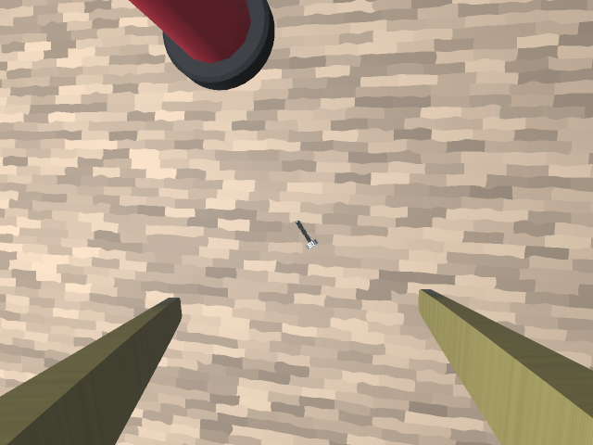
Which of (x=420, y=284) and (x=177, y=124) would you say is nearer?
(x=420, y=284)

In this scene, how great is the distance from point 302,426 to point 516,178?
0.254 meters

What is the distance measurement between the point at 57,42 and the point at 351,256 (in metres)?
0.331

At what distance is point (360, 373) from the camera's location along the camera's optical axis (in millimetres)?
268

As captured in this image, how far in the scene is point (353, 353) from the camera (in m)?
0.269

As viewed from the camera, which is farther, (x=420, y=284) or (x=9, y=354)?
(x=9, y=354)

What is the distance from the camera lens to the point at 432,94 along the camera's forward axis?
0.254 m

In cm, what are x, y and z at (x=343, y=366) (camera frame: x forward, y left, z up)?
(27.0, -3.7, -11.5)

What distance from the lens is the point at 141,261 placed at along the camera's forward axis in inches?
11.89

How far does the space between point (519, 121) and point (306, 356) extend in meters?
0.239

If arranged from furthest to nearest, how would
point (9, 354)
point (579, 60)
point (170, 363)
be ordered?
point (9, 354) > point (170, 363) > point (579, 60)

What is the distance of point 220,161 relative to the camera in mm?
286

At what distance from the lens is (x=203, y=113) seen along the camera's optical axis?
11.37 inches

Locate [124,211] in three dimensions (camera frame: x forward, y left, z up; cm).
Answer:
(30.4, 15.4, 1.0)

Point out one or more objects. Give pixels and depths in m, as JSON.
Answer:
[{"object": "bolt", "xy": [306, 235], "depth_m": 0.268}]

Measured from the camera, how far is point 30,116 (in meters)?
0.321

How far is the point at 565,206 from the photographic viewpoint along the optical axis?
23.9cm

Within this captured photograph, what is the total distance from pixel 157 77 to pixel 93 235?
0.154 m
